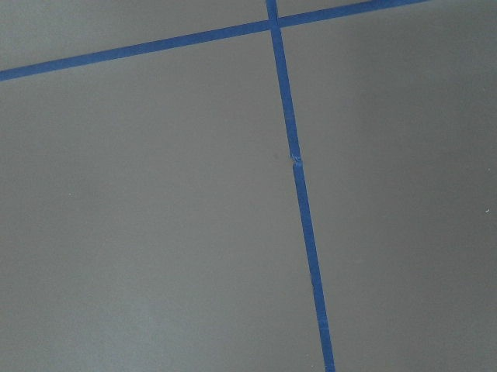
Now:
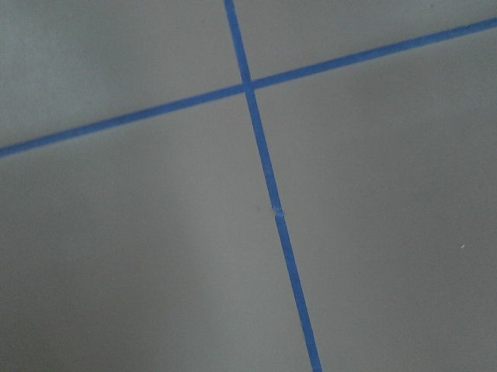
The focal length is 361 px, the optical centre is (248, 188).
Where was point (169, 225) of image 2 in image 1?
[180, 167]
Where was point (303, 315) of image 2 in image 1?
[313, 270]
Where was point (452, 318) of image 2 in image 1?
[465, 281]
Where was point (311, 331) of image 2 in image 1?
[321, 286]
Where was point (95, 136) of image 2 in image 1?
[103, 65]
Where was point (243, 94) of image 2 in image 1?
[268, 31]
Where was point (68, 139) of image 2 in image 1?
[74, 67]
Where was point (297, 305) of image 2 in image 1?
[308, 259]
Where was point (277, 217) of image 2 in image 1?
[295, 166]
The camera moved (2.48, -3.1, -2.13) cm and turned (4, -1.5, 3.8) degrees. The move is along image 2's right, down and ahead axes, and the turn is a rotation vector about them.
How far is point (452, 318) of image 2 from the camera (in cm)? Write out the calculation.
Match in image 1: (465, 281)
Lens distortion: small
Corrected for the turn = (465, 281) rotated by (-4, 1.5, -3.8) degrees = (489, 295)
Parallax in x = 489 - 452 = 37 px
Pixels from centre = 489 - 248 = 241 px
Depth = (focal length * move right - pixels from centre * move ahead) / parallax = (361 * 2.48 - 241 * (-2.13)) / 37 = (895.28 - (-513.33)) / 37 = 1408.61 / 37 = 38.1 cm
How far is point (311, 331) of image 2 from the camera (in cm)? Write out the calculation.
Match in image 1: (321, 286)
Lens distortion: small
Corrected for the turn = (321, 286) rotated by (-4, 1.5, -3.8) degrees = (340, 309)
Parallax in x = 340 - 311 = 29 px
Pixels from centre = 340 - 248 = 92 px
Depth = (focal length * move right - pixels from centre * move ahead) / parallax = (361 * 2.48 - 92 * (-2.13)) / 29 = (895.28 - (-195.96)) / 29 = 1091.24 / 29 = 37.6 cm
